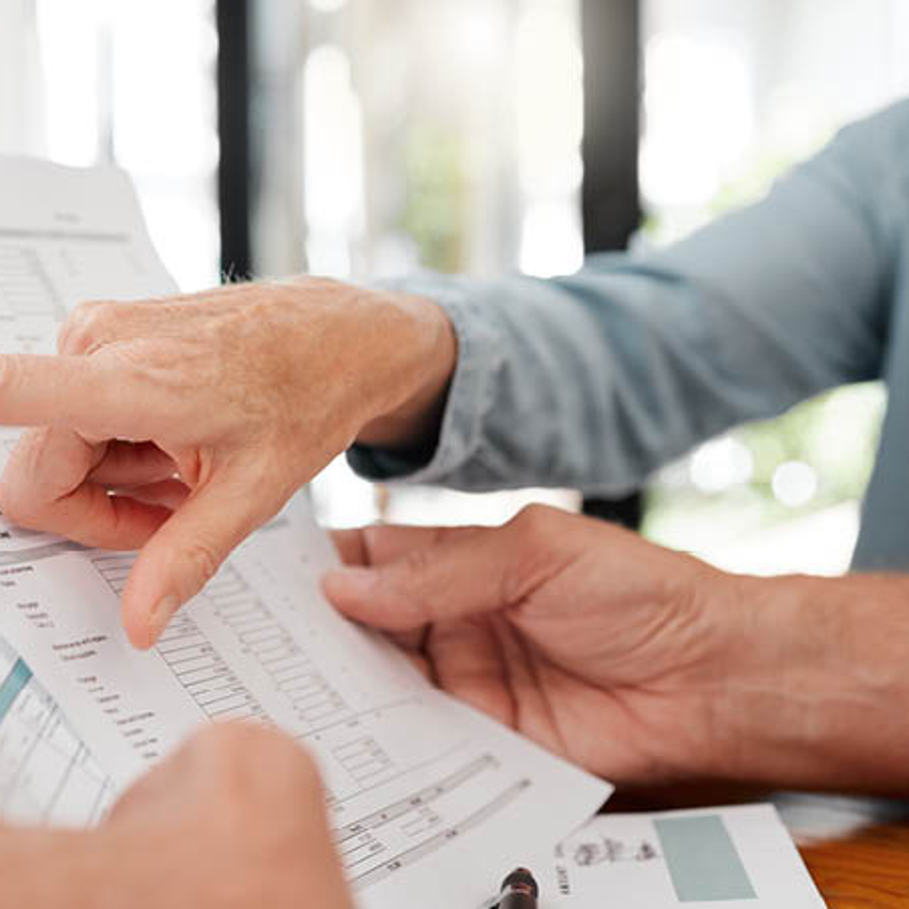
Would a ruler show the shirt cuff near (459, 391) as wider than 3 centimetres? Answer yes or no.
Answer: Yes
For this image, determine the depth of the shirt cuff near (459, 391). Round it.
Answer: 56 centimetres
